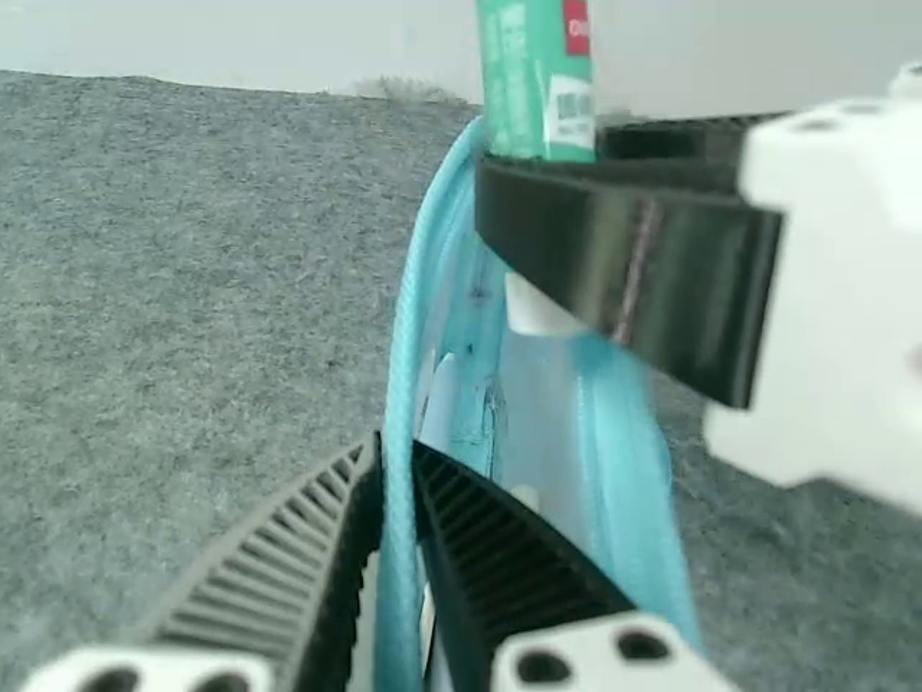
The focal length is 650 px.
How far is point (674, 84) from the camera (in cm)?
57.6
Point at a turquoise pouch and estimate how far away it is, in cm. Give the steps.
Position in the image: (591, 431)
Edges: (387, 415), (646, 373)
Span in the image = sqrt((646 - 387)^2 + (415 - 373)^2) = 262 px
Physical span: about 5.2 cm
Distance = focal length * physical span / span in the image = 650 * 5.2 / 262 = 12.9 cm
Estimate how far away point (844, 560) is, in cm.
31.6
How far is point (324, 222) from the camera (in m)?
0.448
